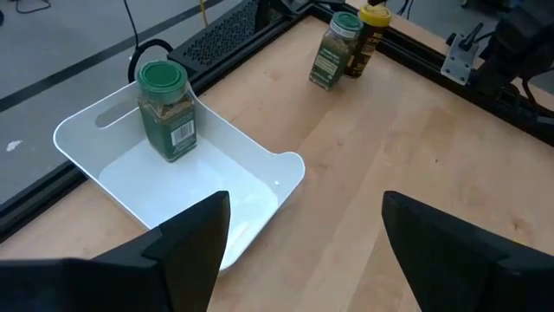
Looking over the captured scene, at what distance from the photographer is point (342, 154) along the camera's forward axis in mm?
390

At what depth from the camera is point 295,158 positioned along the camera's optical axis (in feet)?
0.90

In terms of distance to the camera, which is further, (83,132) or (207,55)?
(207,55)

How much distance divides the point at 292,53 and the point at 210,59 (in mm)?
440

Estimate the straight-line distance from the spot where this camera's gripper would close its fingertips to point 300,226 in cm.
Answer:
21.8

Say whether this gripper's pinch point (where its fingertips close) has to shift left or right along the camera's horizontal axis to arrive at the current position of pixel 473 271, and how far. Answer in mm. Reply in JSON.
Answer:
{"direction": "right", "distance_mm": 34}

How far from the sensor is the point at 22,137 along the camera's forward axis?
3.903 ft

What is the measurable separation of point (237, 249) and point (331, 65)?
0.964 feet

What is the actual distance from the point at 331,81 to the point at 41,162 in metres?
1.29

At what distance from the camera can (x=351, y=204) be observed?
0.35 m

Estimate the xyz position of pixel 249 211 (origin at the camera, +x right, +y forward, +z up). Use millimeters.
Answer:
(-33, 314, -58)

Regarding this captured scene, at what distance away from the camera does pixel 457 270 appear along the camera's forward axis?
68mm

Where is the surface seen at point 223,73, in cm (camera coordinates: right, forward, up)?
(-8.4, 42.3, 12.9)

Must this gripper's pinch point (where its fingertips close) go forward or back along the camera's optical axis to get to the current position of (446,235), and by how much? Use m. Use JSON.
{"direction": "back", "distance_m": 0.038}

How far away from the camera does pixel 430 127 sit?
458 millimetres

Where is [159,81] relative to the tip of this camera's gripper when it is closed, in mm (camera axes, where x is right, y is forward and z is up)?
(-117, 140, 88)

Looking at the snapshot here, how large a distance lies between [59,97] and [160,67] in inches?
57.27

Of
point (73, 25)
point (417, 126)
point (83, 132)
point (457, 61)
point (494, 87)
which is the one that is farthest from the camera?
point (73, 25)

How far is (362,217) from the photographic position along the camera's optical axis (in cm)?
34.1

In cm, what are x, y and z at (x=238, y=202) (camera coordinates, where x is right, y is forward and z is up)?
(-4.6, 31.7, -4.9)

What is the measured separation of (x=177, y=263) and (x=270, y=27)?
50.4 centimetres

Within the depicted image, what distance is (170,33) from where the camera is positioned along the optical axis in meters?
1.77

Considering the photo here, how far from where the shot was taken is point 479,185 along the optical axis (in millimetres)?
408

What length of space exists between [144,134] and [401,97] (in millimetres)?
411

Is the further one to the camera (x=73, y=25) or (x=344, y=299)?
(x=73, y=25)

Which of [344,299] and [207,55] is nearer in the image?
[344,299]

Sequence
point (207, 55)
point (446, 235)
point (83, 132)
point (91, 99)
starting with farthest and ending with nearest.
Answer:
1. point (91, 99)
2. point (207, 55)
3. point (83, 132)
4. point (446, 235)
